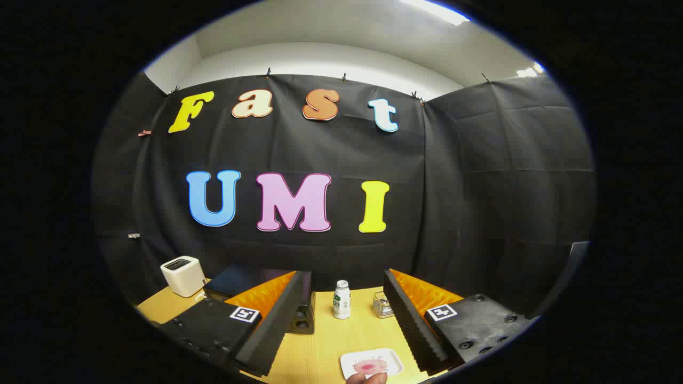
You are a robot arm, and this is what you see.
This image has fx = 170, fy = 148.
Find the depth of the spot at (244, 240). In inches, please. Its depth is about 29.3 inches.
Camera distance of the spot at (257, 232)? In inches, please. It's roughly 30.0 inches from the lens.
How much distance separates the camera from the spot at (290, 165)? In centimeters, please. It's 80.7 centimeters away.
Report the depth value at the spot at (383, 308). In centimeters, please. Looks like 49.4 centimeters.
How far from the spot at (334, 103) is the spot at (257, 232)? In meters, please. My estimate is 0.898 meters.
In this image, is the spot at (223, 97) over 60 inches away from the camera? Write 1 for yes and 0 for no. 0
